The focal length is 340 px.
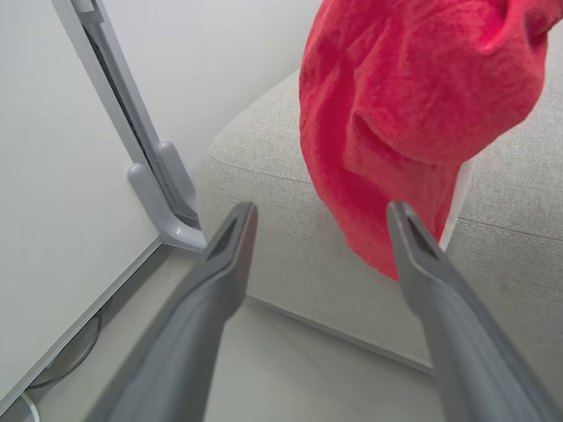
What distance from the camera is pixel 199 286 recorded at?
0.261ft

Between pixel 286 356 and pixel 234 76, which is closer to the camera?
pixel 286 356

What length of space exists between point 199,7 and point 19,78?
0.361 meters

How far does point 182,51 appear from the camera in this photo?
2.233ft

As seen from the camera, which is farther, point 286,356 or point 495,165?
point 286,356

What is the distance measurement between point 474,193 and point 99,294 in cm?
62.6

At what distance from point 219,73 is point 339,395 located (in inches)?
26.74

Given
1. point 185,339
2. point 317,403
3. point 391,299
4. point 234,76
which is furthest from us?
point 234,76

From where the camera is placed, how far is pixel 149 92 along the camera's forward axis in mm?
644

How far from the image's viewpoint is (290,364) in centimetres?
56.5

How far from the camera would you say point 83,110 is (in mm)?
553

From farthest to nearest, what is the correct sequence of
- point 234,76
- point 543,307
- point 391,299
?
point 234,76
point 391,299
point 543,307

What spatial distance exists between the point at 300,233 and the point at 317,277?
2.47 inches

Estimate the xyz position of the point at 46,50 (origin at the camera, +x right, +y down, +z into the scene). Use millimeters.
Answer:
(-319, -219, 490)

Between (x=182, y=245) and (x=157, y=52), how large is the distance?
37.3cm

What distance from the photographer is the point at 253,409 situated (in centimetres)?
53.0

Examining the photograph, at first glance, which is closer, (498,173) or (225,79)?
(498,173)

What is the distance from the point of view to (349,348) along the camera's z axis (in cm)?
55.9

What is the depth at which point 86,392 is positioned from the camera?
0.611 metres

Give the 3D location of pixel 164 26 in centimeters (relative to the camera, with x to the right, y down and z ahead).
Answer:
(-21.3, -33.7, 63.3)

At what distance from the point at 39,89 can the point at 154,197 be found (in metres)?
0.262

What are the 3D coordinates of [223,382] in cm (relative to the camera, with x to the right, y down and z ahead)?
(-8.9, 26.7, 56.9)

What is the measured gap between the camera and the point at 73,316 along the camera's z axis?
615 millimetres
